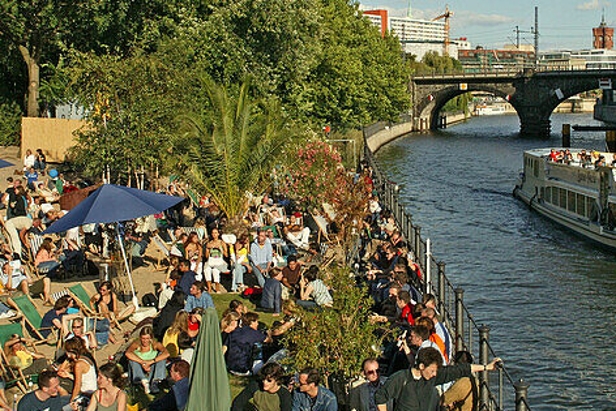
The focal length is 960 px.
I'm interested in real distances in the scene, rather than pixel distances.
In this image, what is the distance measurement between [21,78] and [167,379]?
36800mm

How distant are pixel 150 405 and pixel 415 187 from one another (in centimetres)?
4339

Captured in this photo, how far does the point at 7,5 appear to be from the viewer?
36.1 meters

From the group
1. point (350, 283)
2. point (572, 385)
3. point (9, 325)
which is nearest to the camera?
point (350, 283)

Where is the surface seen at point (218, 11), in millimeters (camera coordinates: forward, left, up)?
(40182, 3778, 8220)

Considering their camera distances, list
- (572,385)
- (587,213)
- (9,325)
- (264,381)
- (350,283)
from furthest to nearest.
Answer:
1. (587,213)
2. (572,385)
3. (9,325)
4. (350,283)
5. (264,381)

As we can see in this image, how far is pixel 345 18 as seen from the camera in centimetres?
6699

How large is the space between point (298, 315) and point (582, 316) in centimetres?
1343

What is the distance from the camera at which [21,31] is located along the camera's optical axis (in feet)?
126

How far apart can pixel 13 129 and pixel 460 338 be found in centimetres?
3463

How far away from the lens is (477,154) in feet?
256

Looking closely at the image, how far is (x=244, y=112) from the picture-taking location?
26702mm

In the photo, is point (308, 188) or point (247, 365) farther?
point (308, 188)

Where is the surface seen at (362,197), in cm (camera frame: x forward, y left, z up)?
(2925, -166, 25)

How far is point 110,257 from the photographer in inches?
886

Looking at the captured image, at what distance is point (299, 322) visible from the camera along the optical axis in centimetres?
1329

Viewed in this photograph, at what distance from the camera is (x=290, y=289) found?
19148mm

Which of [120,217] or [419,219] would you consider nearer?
[120,217]

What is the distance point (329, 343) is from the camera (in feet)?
40.6

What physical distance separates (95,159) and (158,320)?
577 inches

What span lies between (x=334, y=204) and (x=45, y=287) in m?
11.3

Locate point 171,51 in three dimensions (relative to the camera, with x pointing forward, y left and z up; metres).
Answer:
(33.11, 4.75, 5.36)

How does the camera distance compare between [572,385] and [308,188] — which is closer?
[572,385]
